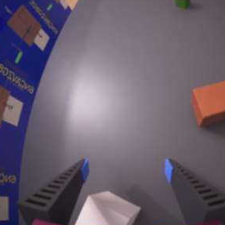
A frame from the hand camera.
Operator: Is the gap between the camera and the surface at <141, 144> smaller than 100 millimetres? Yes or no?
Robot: No
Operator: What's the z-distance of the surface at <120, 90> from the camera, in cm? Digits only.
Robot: 21.8
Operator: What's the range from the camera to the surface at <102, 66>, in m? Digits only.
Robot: 0.250
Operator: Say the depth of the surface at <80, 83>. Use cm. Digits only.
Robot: 25.5
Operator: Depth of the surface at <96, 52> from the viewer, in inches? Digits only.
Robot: 10.7
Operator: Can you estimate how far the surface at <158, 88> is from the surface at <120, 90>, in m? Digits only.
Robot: 0.054
